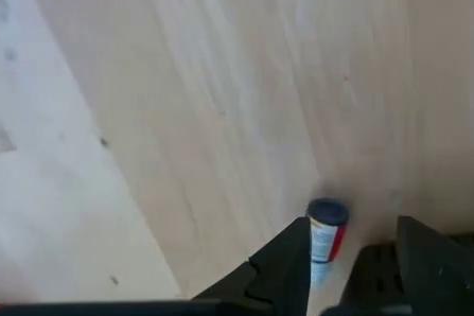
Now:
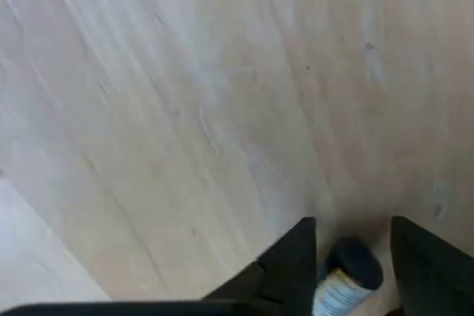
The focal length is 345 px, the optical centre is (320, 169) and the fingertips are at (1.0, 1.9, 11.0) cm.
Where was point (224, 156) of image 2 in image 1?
[250, 144]
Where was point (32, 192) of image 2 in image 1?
[123, 161]
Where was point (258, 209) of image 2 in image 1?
[270, 185]
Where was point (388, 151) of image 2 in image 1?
[360, 148]
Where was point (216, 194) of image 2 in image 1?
[243, 172]
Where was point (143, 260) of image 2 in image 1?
[187, 217]
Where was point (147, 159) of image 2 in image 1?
[201, 146]
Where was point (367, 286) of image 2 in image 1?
[334, 224]
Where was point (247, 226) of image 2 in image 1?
[261, 198]
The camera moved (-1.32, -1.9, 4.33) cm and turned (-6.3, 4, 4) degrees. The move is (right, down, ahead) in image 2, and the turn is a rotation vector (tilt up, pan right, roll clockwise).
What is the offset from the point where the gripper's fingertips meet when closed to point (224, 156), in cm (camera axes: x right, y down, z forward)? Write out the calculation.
In image 1: (250, 144)
Lens distortion: small
Without the rotation = (250, 144) rotated by (6.3, -4, -4) degrees = (220, 111)
Parallax in y = 111 - 156 = -45 px
Pixels from centre = 111 - 169 = -58 px
Depth = (focal length * move down - pixels from centre * move ahead) / parallax = (345 * (-1.9) - (-58) * 4.33) / (-45) = (-655.5 - (-251.14)) / (-45) = -404.36 / (-45) = 9.0 cm
Right of the camera = (x - centre x) * depth / focal length = (224 - 320) * 9.0 / 345 = -2.5 cm
Down from the camera = (y - centre y) * depth / focal length = (156 - 169) * 9.0 / 345 = -0.3 cm
From the fingertips = (right, down, depth) - fingertips = (-2.5, -0.3, 9.0) - (1.0, 1.9, 11.0) = (-3.5, -2.2, -2.0) cm
If I closed now, would that point be between the fingertips? no
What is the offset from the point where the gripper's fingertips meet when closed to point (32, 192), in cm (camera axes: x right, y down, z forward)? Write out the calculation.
In image 1: (123, 161)
Lens distortion: small
Without the rotation = (123, 161) rotated by (6.3, -4, -4) degrees = (87, 137)
Parallax in x = 87 - 32 = 55 px
Pixels from centre = 87 - 320 = -233 px
Depth = (focal length * move right - pixels from centre * move ahead) / parallax = (345 * (-1.32) - (-233) * 4.33) / 55 = (-455.4 - (-1008.89)) / 55 = 553.49 / 55 = 10.1 cm
Right of the camera: about -8.6 cm
Down from the camera: about 0.7 cm
From the fingertips = (right, down, depth) - fingertips = (-8.6, 0.7, 10.1) - (1.0, 1.9, 11.0) = (-9.6, -1.2, -0.9) cm
If I closed now, would that point be between the fingertips? no
